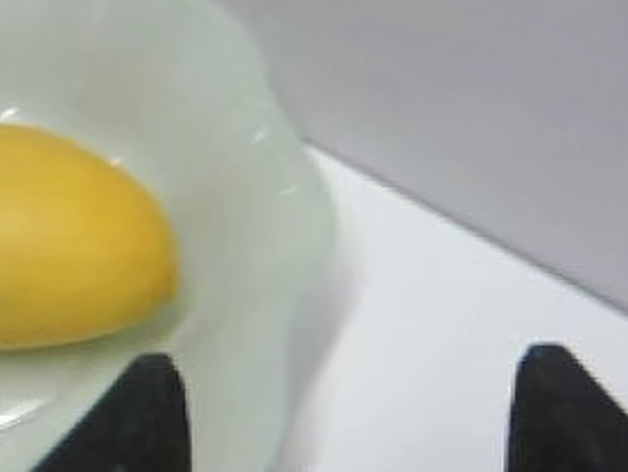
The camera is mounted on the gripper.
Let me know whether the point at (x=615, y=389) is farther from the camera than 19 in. no
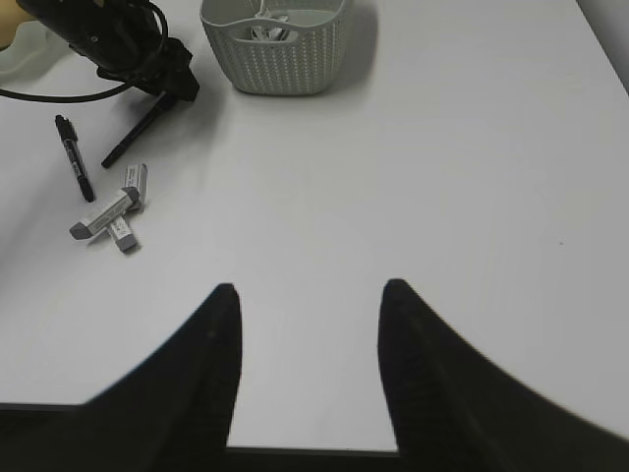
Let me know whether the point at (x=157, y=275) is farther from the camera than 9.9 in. yes
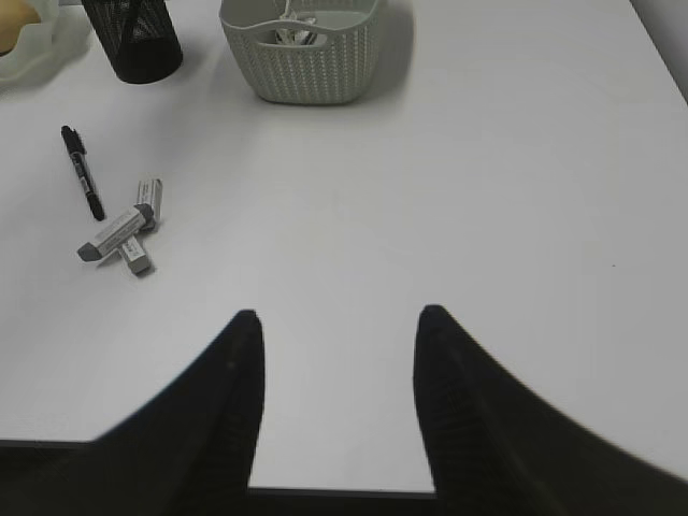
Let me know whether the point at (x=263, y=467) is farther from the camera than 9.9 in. yes
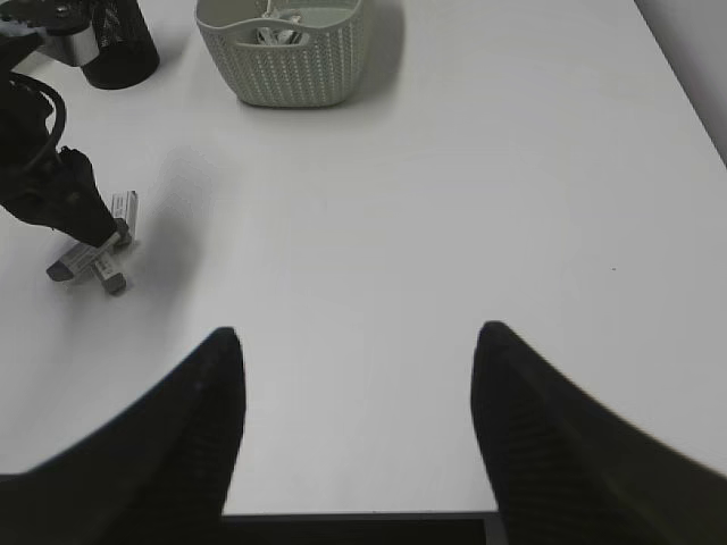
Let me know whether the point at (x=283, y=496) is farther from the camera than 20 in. no
